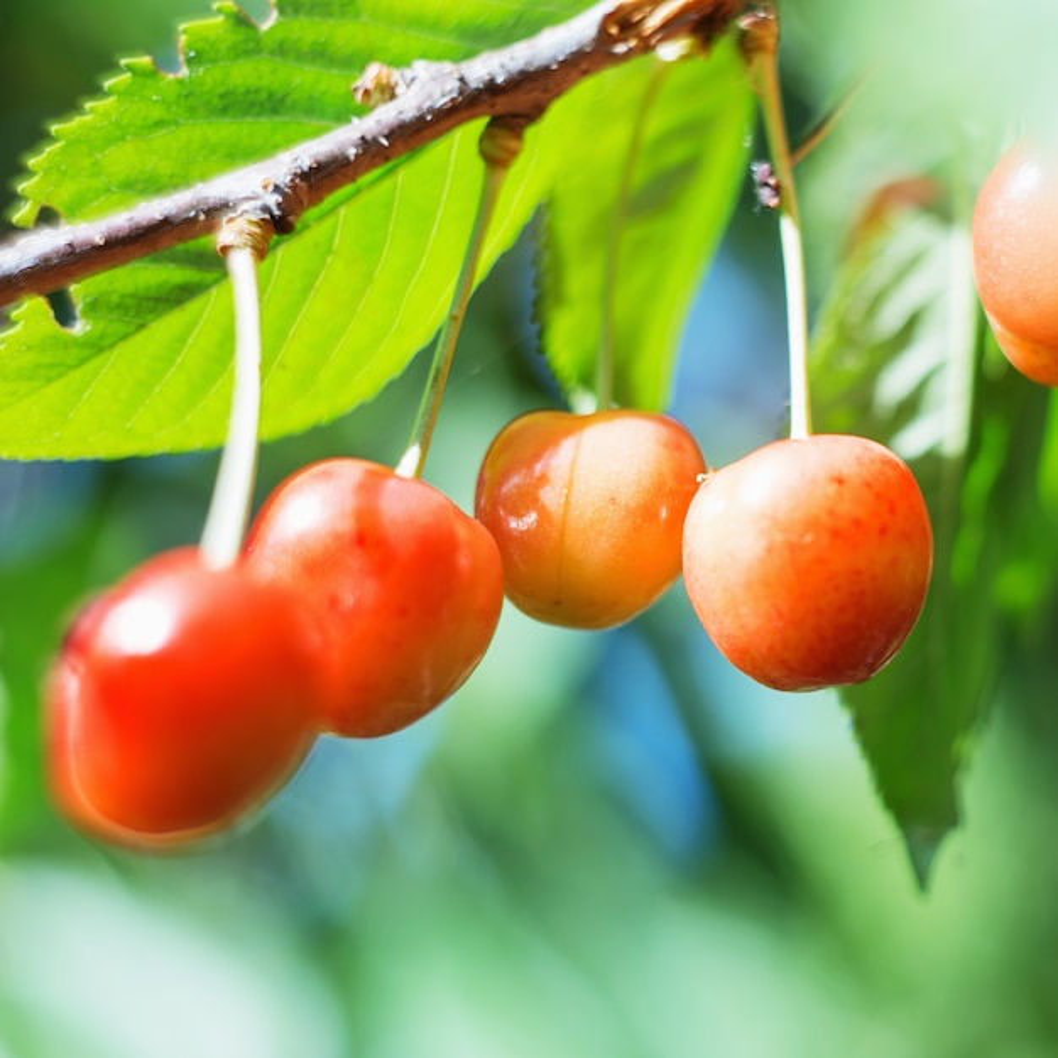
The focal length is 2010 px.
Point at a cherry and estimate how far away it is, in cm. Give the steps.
Location: (179, 703)
Edge pixels: (92, 828), (261, 582)
Size in pixels = sqrt((261 - 92)^2 + (828 - 582)^2) = 298 px
True size: about 1.9 cm
Distance = focal length * true size / size in pixels = 2010 * 1.9 / 298 = 12.8 cm
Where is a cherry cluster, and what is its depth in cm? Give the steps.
Location: (440, 587)
Edge pixels: (54, 708), (920, 492)
Size in pixels = sqrt((920 - 54)^2 + (708 - 492)^2) = 893 px
True size: about 6.9 cm
Distance = focal length * true size / size in pixels = 2010 * 6.9 / 893 = 15.5 cm
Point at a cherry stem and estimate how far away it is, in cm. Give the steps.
Location: (443, 355)
Edge pixels: (409, 477), (511, 119)
Size in pixels = sqrt((511 - 409)^2 + (477 - 119)^2) = 372 px
True size: about 3.2 cm
Distance = focal length * true size / size in pixels = 2010 * 3.2 / 372 = 17.3 cm
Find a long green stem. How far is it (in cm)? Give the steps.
Location: (786, 213)
Edge pixels: (763, 10), (807, 433)
Size in pixels = sqrt((807 - 763)^2 + (433 - 10)^2) = 425 px
True size: about 3.8 cm
Distance = focal length * true size / size in pixels = 2010 * 3.8 / 425 = 18.0 cm
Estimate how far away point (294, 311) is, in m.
0.194
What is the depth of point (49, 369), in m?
0.183
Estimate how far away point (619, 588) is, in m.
0.172
